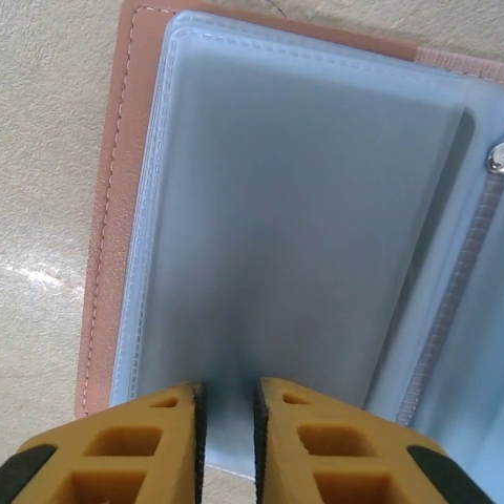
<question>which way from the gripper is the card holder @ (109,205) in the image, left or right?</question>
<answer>left</answer>
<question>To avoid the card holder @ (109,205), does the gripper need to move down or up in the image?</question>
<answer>down</answer>
